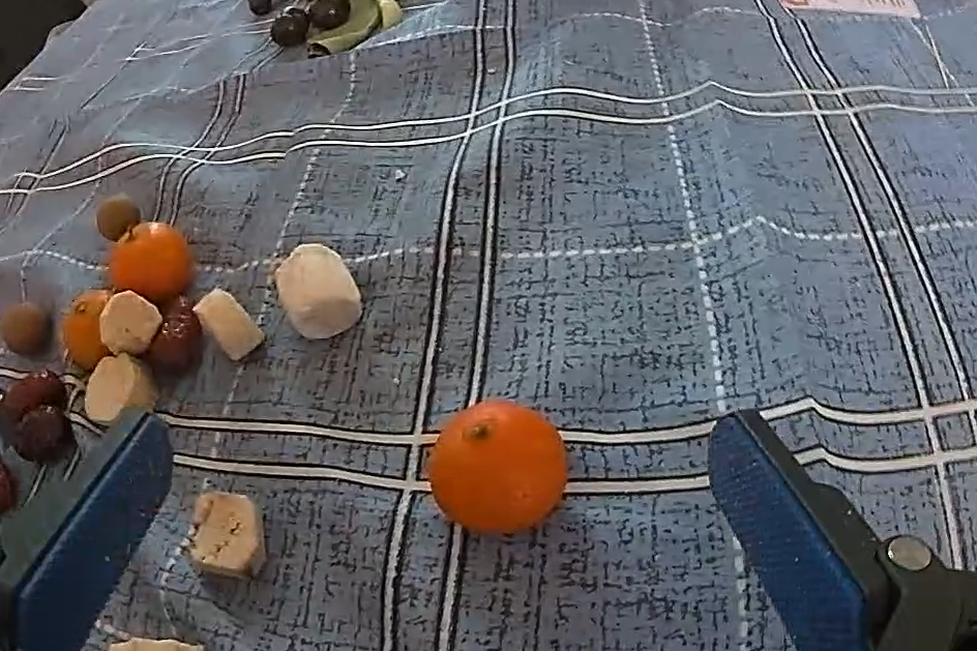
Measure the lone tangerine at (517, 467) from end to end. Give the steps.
Real span ≈ 3.3 cm
Edges: (427, 467), (567, 467)
Apparent span = 567 − 427 = 140 px
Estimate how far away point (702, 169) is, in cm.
22.2
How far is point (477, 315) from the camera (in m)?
0.204
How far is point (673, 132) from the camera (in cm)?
24.1
